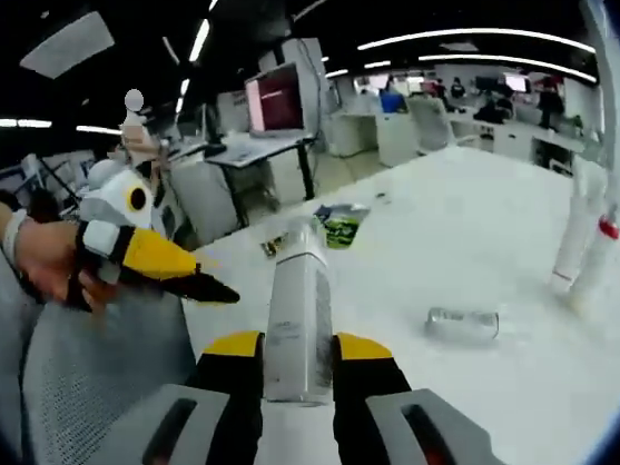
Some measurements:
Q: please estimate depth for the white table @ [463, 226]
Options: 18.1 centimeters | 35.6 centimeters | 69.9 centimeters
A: 35.6 centimeters
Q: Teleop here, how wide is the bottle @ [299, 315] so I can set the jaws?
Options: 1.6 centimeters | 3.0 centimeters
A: 3.0 centimeters
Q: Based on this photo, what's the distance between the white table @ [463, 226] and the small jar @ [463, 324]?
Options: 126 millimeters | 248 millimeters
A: 248 millimeters
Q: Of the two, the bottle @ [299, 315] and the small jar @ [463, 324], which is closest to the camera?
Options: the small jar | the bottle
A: the bottle
